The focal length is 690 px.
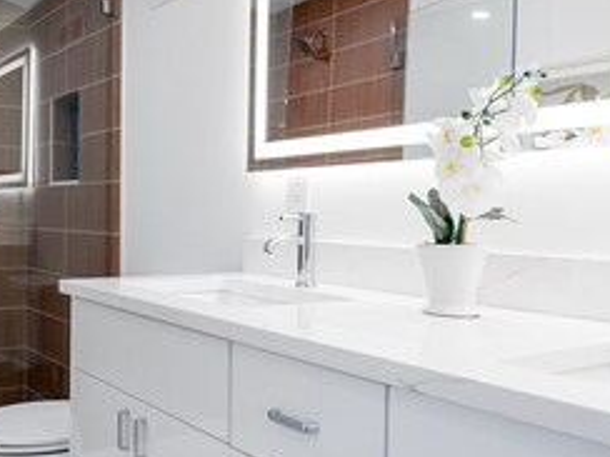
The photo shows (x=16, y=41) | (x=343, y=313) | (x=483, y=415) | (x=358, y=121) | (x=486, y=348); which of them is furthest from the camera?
(x=16, y=41)

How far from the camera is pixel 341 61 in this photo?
1872mm

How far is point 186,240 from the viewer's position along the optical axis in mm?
2287

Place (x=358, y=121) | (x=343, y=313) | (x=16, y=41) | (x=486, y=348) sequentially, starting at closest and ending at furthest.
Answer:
(x=486, y=348)
(x=343, y=313)
(x=358, y=121)
(x=16, y=41)

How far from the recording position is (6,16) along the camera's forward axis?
2456mm

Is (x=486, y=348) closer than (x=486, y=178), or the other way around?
(x=486, y=348)

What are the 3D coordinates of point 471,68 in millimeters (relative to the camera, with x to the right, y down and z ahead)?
(320, -335, 1586)

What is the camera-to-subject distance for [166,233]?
2.37m

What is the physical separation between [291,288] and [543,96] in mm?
686

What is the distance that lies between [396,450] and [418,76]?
1005 millimetres

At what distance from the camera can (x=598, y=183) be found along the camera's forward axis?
142cm

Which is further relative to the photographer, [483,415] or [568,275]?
[568,275]

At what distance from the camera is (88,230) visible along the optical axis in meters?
2.63

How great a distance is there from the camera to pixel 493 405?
2.63ft

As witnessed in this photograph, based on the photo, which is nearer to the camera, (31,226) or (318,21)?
(318,21)

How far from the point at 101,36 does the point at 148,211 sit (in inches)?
29.7

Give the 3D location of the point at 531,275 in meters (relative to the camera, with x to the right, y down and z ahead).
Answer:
(0.40, 0.09, 1.46)

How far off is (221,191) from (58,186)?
841 mm

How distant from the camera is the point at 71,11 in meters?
2.62

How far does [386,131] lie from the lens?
5.73 feet

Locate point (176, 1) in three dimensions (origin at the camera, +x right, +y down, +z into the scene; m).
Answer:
(-0.45, -0.78, 2.33)

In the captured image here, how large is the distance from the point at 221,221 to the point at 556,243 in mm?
1009

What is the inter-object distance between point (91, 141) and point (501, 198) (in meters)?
1.66
